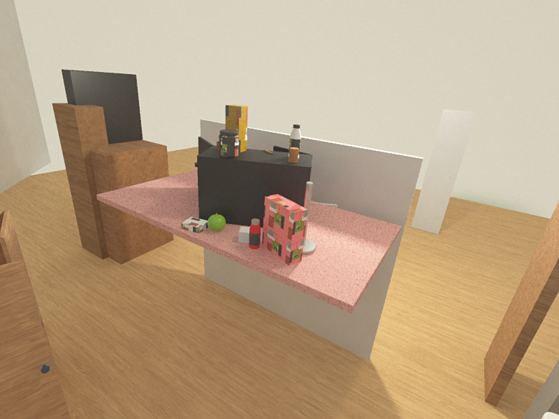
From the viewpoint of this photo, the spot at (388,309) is 7.4ft away.
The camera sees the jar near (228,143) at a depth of 3.9ft.
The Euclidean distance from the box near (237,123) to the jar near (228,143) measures 0.4ft.
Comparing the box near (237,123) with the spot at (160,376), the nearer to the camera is the box near (237,123).
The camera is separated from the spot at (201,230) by 4.0ft.
